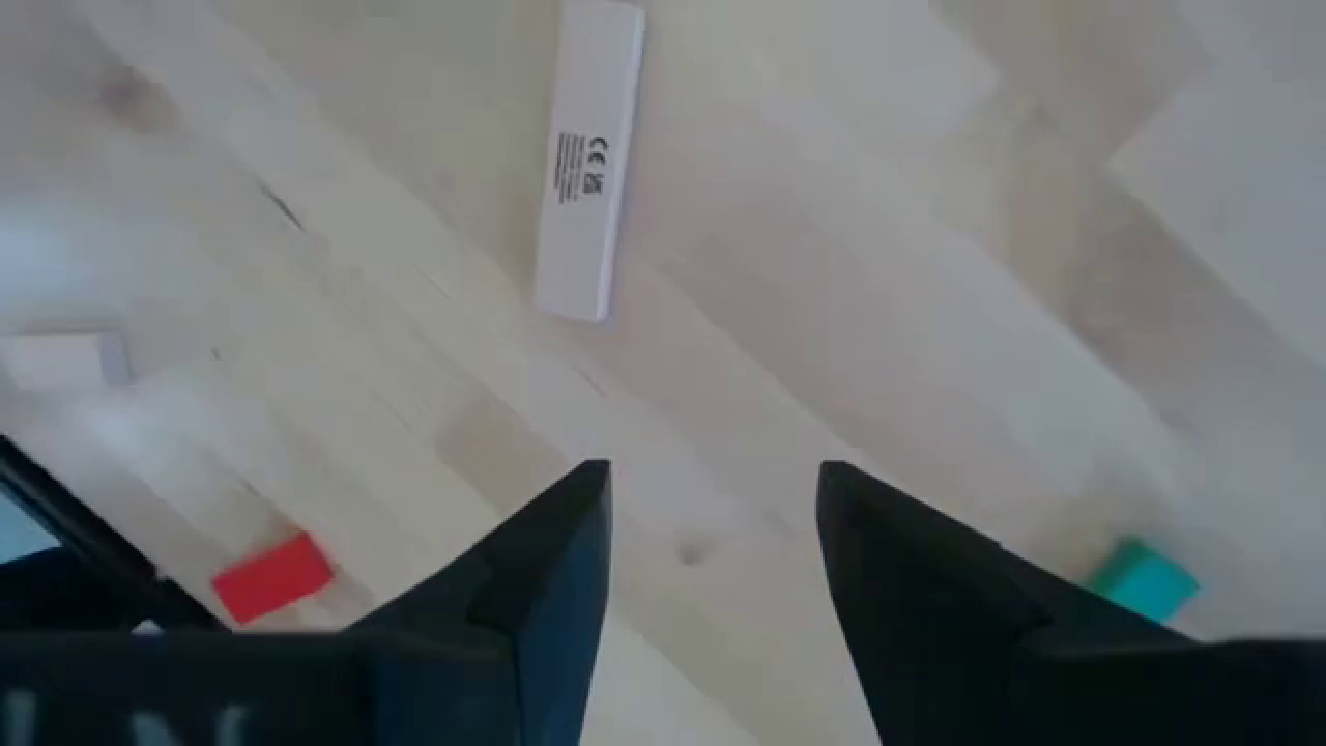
If this photo were printed on clear film and viewed from the back, would the red block at pixel column 286, row 572 be on the left or right of the green block at pixel column 1140, row 579?
=> Right
To put a marker next to the green block at pixel column 1140, row 579 on the side farthest from the red block at pixel column 286, row 572, should it go on the right or left of the green block at pixel column 1140, row 579 in the photo?
=> Right
